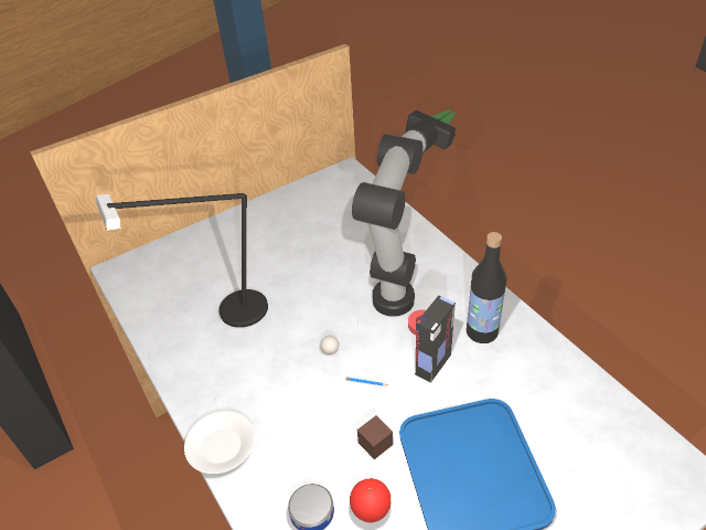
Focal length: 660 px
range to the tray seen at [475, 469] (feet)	4.3
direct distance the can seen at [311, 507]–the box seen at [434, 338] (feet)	1.3
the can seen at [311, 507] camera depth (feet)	4.1
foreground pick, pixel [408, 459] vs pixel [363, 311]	pixel [408, 459]
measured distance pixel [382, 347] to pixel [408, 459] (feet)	1.0
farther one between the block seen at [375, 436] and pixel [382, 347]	pixel [382, 347]
